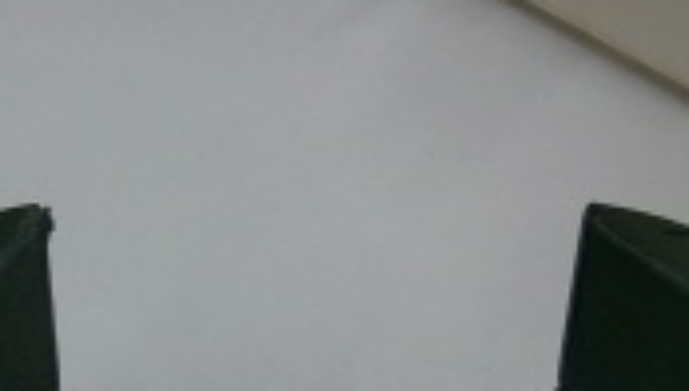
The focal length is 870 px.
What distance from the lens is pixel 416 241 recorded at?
0.316 metres

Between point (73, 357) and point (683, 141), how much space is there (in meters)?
0.277

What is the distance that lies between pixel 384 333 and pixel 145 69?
0.158m

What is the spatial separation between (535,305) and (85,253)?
0.155 m

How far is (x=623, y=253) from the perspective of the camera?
0.320ft

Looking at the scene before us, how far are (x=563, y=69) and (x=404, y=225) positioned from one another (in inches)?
5.52

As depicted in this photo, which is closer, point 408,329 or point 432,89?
point 408,329

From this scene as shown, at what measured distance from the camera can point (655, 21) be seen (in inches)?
15.93

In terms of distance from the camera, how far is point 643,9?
0.405 meters

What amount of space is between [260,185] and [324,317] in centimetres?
6.4

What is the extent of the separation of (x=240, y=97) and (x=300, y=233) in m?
0.079

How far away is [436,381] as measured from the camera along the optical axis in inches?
10.67

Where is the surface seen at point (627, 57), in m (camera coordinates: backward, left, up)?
(-0.428, -0.130, 0.062)

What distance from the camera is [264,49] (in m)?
0.387

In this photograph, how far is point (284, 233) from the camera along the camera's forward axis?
305mm

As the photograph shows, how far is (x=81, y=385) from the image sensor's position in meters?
0.245

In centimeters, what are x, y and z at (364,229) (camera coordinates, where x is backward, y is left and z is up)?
(-31.5, -0.7, -1.3)

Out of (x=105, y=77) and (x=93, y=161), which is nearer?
(x=93, y=161)

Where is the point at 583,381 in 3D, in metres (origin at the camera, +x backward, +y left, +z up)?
(-0.104, -0.028, -0.022)

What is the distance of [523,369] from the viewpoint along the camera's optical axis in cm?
28.2

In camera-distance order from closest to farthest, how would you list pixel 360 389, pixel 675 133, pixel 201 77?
pixel 360 389 → pixel 201 77 → pixel 675 133

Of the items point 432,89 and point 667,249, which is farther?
point 432,89

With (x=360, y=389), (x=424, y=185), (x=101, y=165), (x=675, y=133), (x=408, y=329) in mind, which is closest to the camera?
(x=360, y=389)
